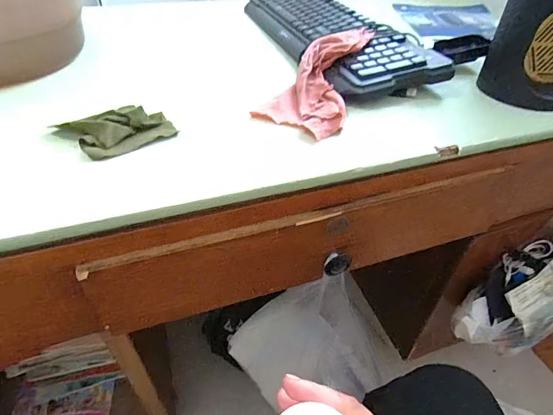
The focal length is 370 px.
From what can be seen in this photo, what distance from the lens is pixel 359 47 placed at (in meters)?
0.482

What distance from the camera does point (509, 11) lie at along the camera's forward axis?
0.439 meters

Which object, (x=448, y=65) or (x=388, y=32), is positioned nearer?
(x=448, y=65)

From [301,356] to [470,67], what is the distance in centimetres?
55.7

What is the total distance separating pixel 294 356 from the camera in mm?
673

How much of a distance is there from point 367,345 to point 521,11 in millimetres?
543

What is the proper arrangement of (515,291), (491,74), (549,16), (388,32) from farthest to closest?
(515,291), (388,32), (491,74), (549,16)

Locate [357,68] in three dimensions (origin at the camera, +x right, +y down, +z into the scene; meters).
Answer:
(0.102, -0.174, 0.454)

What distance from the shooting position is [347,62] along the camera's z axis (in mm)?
472

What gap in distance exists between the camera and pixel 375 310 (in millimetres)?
914

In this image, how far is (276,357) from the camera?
677mm

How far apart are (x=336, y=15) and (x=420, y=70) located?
0.231m

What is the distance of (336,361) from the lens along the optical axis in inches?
25.85

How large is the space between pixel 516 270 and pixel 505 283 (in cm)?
3.0

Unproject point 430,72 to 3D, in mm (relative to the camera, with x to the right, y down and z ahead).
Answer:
(190, -167, 447)

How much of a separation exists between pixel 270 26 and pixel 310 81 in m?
0.236

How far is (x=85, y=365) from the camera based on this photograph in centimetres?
78.8

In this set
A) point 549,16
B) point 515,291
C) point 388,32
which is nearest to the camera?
point 549,16

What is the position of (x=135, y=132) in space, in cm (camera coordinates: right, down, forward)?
(-14.6, -7.8, 38.8)

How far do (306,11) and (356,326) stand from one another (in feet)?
1.847

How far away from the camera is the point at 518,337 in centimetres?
60.8

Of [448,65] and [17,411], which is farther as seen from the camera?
[17,411]
